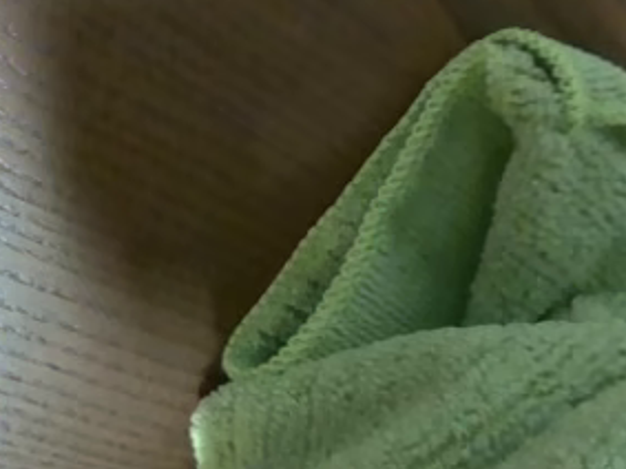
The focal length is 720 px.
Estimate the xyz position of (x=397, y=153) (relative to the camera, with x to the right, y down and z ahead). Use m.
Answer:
(0.017, -0.016, 0.148)

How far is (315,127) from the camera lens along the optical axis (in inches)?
5.79

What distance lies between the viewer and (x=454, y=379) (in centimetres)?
12.7

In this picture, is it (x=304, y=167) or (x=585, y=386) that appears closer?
(x=585, y=386)

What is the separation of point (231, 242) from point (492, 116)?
5.9cm

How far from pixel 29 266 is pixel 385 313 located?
6.9 cm

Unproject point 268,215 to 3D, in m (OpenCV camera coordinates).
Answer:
(-0.009, -0.004, 0.149)

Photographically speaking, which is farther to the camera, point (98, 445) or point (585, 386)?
point (98, 445)

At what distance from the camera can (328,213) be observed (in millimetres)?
150

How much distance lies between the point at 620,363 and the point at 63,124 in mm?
112

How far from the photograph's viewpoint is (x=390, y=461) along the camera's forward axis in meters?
0.114

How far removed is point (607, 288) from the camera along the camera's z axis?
160 millimetres

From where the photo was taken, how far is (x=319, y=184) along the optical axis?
0.494 feet

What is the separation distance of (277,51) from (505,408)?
0.078m

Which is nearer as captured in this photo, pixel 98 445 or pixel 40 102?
pixel 40 102

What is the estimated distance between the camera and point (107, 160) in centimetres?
13.5

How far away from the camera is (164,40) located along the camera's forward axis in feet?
0.436

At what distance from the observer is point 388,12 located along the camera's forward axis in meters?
0.145

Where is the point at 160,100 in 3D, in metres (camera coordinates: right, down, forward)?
(-0.027, -0.024, 0.135)

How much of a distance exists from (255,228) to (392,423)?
50 millimetres

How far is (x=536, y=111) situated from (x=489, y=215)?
25 millimetres
